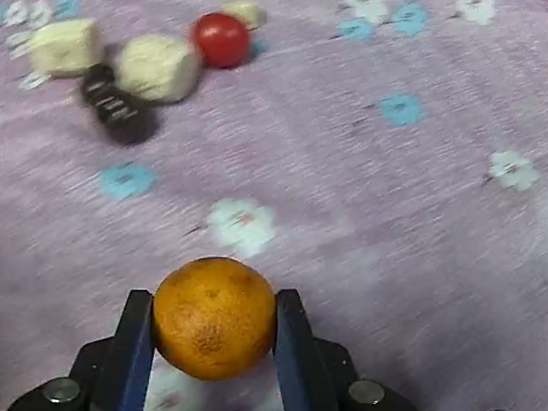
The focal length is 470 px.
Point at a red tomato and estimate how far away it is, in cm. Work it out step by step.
Location: (221, 38)
Endpoints: (191, 40), (249, 40)
Size in the image = 249 - 191 = 58 px
Real size ≈ 2.8 cm
Depth = focal length × real size / size in the image = 470 × 2.8 / 58 = 22.7 cm
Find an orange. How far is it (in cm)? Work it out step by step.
Location: (213, 308)
Endpoints: (153, 318), (274, 318)
Size in the image = 274 - 153 = 121 px
Real size ≈ 2.9 cm
Depth = focal length × real size / size in the image = 470 × 2.9 / 121 = 11.3 cm
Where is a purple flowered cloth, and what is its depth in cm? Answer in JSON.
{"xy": [499, 175], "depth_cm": 15.8}
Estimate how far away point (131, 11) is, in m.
0.26
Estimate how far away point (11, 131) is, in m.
0.22
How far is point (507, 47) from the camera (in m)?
0.19
